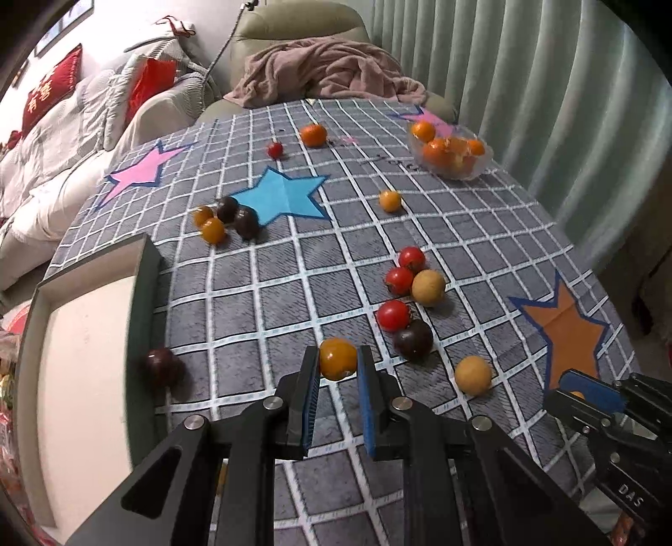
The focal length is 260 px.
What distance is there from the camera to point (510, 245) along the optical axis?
23.3cm

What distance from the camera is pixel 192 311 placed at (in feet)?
0.589

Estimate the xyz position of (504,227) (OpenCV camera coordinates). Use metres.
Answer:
(0.192, -0.070, 0.251)

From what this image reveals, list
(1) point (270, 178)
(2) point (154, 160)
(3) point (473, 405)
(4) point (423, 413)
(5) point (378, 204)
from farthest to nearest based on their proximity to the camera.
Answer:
(2) point (154, 160) > (1) point (270, 178) > (5) point (378, 204) > (3) point (473, 405) > (4) point (423, 413)

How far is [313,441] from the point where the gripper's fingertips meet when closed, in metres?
0.058

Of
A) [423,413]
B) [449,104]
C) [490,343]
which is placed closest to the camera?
[423,413]

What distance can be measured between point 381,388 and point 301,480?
0.288 ft

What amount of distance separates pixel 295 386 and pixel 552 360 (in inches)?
8.25

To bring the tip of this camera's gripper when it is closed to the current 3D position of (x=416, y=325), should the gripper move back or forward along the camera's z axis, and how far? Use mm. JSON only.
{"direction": "forward", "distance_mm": 26}

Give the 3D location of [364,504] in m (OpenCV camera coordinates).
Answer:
(0.015, 0.125, 0.110)

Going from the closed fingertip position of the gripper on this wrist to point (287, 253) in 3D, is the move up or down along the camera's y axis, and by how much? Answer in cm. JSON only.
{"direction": "up", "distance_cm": 6.4}

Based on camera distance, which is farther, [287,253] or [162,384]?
[287,253]

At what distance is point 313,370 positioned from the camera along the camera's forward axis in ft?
0.330

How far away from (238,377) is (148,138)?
94.5cm

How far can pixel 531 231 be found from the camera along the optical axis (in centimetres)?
25.1

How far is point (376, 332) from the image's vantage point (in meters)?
0.176

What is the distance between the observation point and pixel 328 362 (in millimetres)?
112

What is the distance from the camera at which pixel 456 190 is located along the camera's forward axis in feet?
0.937

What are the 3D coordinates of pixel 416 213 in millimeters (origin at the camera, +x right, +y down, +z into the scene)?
(80, -75, 249)

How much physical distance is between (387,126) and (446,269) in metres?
0.344

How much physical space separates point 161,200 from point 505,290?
16.09 inches

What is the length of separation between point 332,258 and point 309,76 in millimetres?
879

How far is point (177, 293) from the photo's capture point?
188 mm

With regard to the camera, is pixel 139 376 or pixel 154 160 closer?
pixel 139 376

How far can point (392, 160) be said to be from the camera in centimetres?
32.0

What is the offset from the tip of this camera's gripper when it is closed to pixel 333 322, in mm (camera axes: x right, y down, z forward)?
(-3, -10, 49)

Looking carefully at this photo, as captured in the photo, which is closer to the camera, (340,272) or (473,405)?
(473,405)
